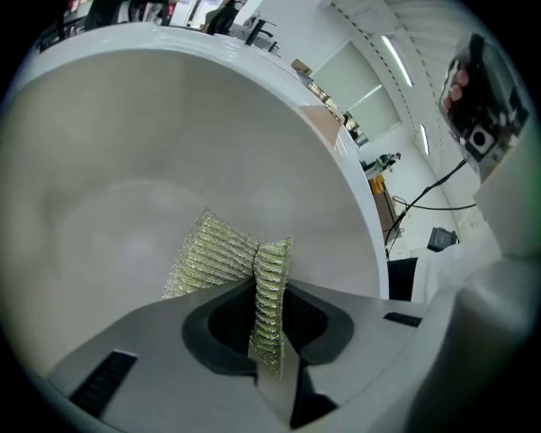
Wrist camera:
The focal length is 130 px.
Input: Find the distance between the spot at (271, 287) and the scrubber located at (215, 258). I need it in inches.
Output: Roughly 2.0 in
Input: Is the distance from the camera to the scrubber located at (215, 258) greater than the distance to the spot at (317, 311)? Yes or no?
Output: Yes
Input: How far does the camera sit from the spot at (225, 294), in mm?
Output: Roughly 76 mm
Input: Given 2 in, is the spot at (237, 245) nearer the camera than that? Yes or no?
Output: No
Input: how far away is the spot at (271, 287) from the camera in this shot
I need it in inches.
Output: Roughly 3.6 in
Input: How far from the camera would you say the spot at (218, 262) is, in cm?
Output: Roughly 10.0 cm
